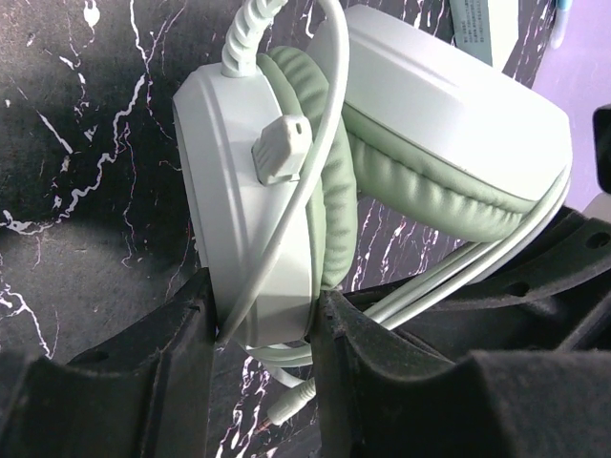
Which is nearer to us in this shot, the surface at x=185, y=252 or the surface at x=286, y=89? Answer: It looks like the surface at x=286, y=89 is nearer.
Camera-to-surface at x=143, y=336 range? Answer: Its depth is about 84 millimetres.
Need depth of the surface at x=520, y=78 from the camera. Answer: Depth: 591 millimetres.
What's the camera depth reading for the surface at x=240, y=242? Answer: Depth: 109 millimetres.
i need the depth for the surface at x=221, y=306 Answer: Around 118 millimetres.
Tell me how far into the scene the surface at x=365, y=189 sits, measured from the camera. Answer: Around 132 millimetres.
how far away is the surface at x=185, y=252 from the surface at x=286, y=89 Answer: 120 millimetres
